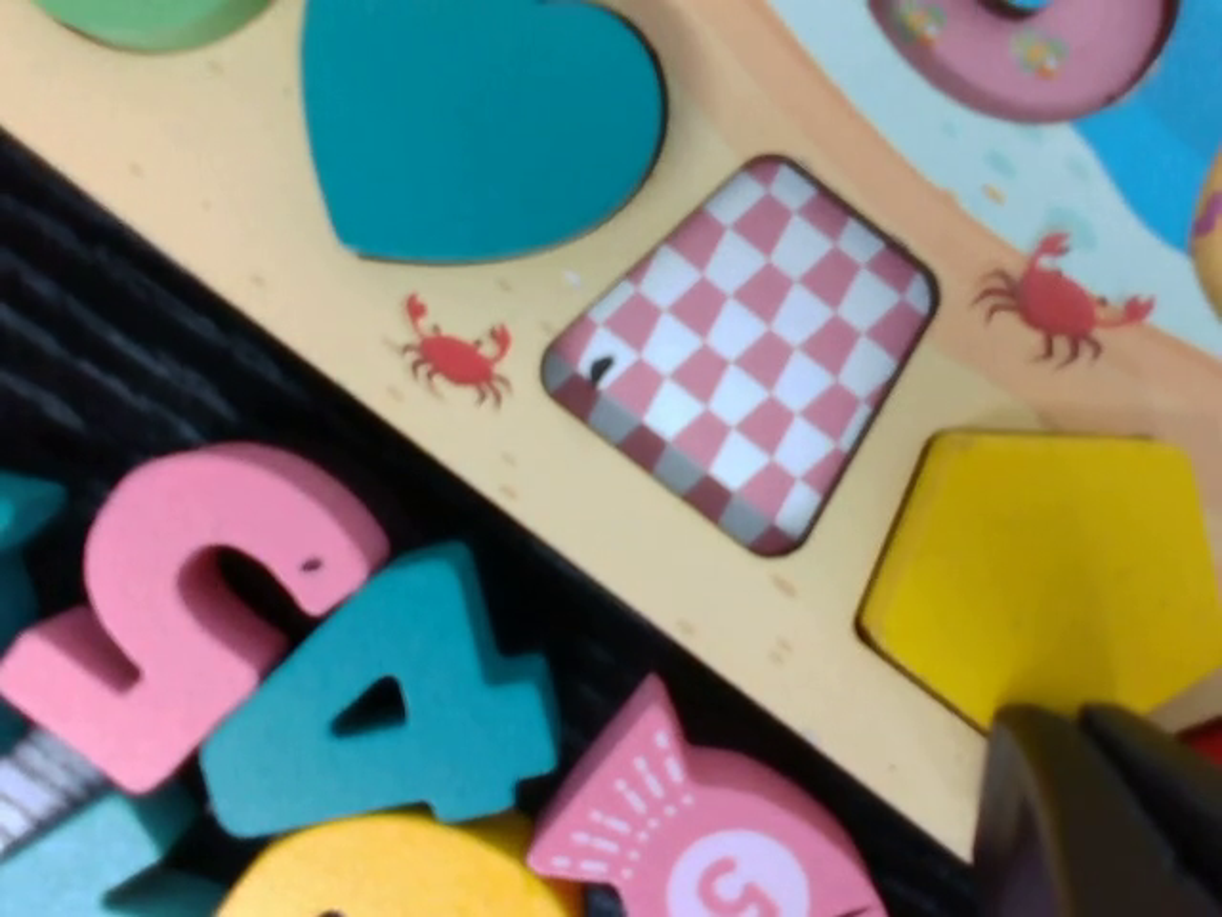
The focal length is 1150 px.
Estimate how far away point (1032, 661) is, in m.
0.12
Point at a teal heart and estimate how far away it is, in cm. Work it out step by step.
Location: (468, 115)
Endpoints: (310, 131), (663, 131)
Span in the image = 663 - 310 = 353 px
Real span ≈ 3.6 cm
Depth = focal length × real span / span in the image = 1150 × 3.6 / 353 = 11.7 cm
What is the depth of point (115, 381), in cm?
13.1
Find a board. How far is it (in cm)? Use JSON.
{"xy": [230, 249], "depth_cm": 12.3}
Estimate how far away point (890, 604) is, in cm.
12.3
